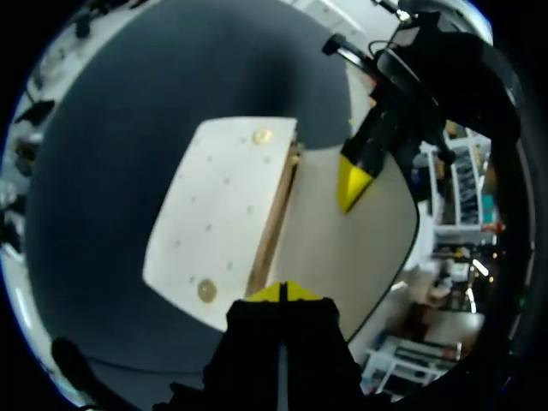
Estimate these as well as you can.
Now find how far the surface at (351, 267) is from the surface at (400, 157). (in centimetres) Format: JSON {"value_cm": 9.3}
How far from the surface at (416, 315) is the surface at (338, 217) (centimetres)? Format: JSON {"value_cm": 446.8}
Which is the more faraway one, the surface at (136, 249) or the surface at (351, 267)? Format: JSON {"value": "surface at (136, 249)"}
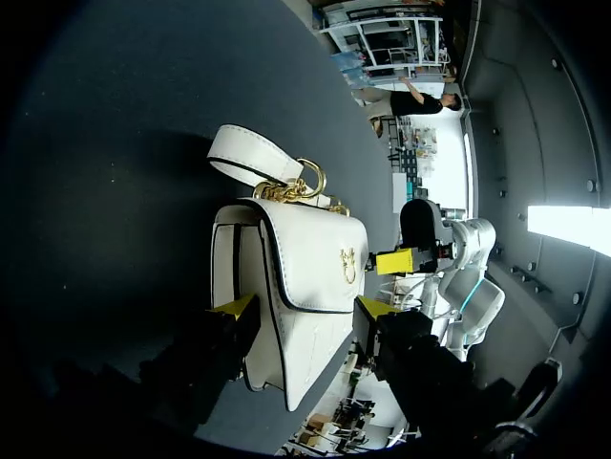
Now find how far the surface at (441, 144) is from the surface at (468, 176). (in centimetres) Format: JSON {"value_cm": 113.0}
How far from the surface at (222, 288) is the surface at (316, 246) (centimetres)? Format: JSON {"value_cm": 6.8}
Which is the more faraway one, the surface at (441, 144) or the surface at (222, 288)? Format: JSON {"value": "surface at (441, 144)"}
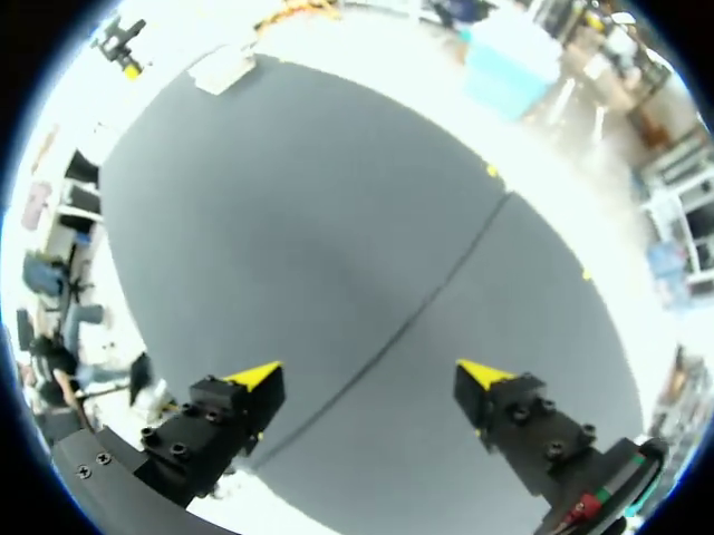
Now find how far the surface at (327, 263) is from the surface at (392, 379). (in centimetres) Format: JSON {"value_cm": 17.9}
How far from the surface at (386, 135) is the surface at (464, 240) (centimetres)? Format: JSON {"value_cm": 21.4}
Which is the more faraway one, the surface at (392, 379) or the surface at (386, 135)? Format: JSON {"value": "surface at (386, 135)"}
